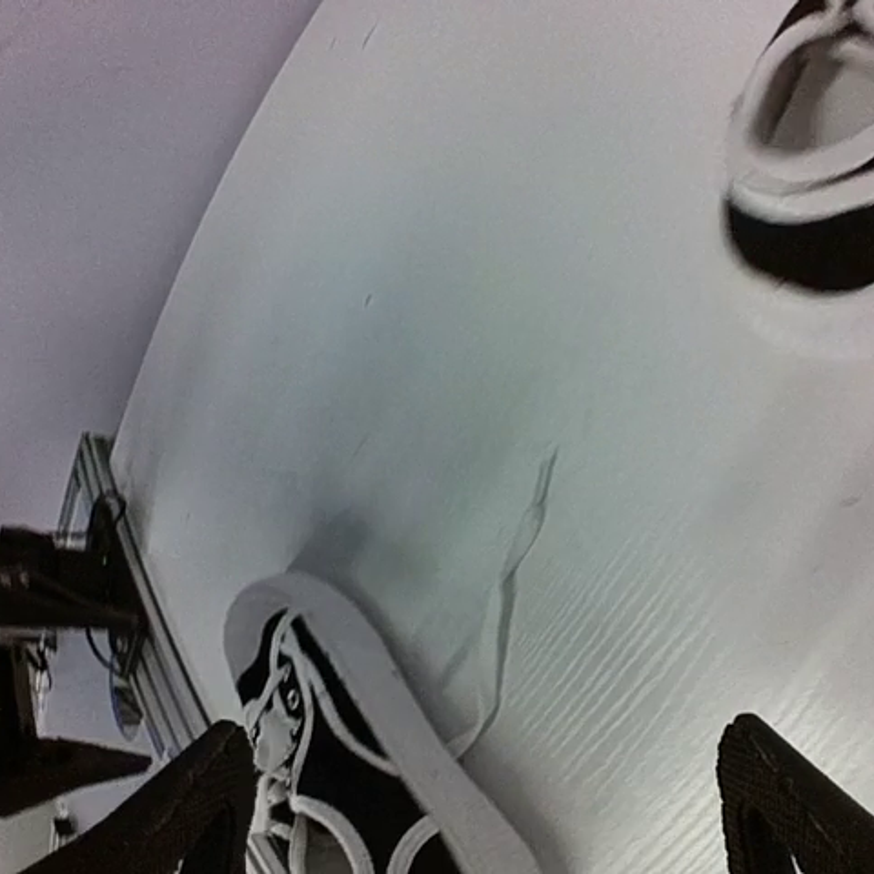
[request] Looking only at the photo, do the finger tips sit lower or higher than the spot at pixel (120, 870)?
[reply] Higher
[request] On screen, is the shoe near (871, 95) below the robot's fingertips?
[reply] No
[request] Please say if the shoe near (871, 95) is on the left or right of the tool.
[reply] Right
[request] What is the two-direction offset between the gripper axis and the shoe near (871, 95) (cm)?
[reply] 9.7 centimeters right, 11.2 centimeters up
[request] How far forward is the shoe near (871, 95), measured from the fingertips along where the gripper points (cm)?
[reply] 9.0 centimeters
